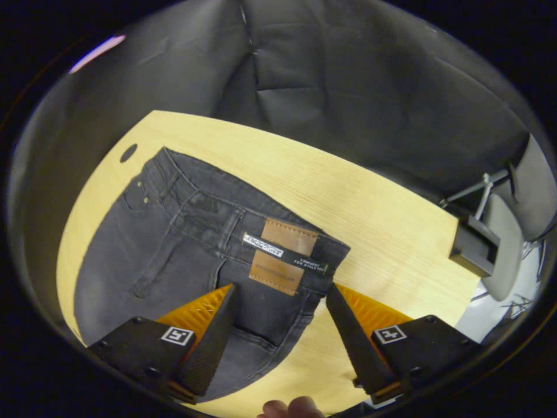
The estimated depth of the table at pixel (373, 215) from the camera is 0.167 m.
In camera coordinates, the surface at (333, 156) has a depth of 0.209 m.
Between the surface at (355, 152) and the surface at (323, 164), the lens is nearest to the surface at (323, 164).
The surface at (427, 277) sits 0.126 m from the camera.
In this image, the depth of the surface at (210, 283) is roughly 0.153 m.
Measured from the camera, the farther of the surface at (293, 197) and the surface at (229, 115) is the surface at (229, 115).
Measured in 3D, the distance from the surface at (293, 197) to the surface at (333, 156) is 0.080 m.
